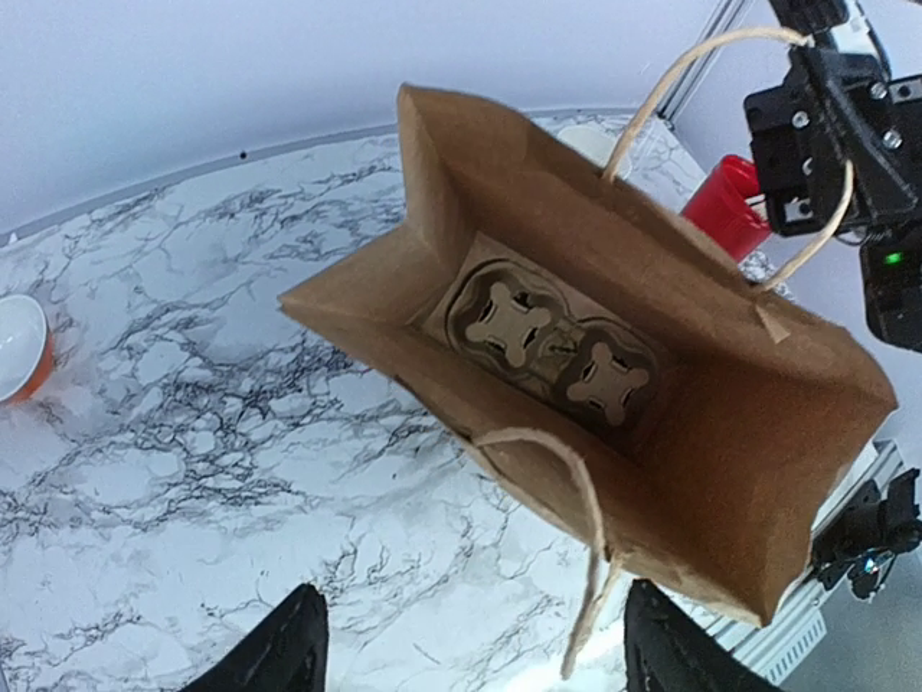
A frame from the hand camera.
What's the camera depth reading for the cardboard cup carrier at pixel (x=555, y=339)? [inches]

About 17.7 in.

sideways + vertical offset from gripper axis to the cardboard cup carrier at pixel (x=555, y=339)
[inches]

Right by 3.1 in, down by 3.4 in.

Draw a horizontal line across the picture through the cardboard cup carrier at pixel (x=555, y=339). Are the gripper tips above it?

No.

